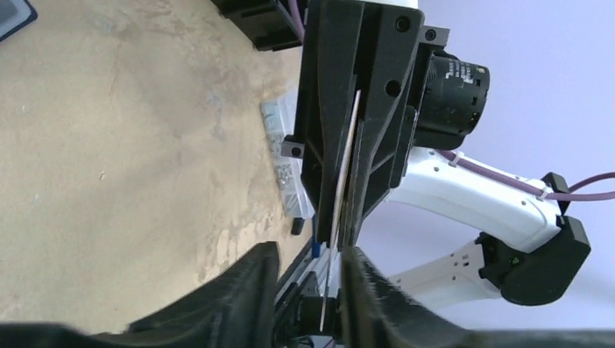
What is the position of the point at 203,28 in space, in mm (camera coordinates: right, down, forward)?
(-122, -171, 457)

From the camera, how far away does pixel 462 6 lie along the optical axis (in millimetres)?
688

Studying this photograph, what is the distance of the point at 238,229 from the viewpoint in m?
0.50

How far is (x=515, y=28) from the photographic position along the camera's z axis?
66.6 centimetres

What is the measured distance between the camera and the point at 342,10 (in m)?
0.19

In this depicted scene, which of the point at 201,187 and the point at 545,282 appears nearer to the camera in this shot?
the point at 545,282

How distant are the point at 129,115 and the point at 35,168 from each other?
0.317ft

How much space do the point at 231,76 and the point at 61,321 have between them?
0.34 metres

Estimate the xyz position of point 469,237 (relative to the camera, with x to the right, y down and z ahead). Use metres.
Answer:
(0.351, 0.139, 0.793)

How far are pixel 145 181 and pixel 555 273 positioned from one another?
0.40 meters

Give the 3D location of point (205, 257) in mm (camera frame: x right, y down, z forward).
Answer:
(-114, 93, 424)

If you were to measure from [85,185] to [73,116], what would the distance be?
2.04 inches

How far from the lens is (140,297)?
0.33 metres

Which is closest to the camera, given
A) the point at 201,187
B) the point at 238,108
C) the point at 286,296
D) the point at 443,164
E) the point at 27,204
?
the point at 27,204

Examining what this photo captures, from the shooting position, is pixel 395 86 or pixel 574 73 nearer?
pixel 395 86

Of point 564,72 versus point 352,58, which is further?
point 564,72

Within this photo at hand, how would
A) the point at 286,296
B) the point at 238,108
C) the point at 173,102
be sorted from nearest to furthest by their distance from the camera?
the point at 173,102
the point at 238,108
the point at 286,296

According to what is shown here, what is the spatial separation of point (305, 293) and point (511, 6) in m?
0.63

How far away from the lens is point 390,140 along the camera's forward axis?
21.5 cm

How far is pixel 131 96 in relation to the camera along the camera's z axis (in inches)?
13.52

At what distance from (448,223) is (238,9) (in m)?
0.60

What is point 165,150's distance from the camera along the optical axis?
378mm

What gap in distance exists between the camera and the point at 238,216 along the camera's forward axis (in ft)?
1.64
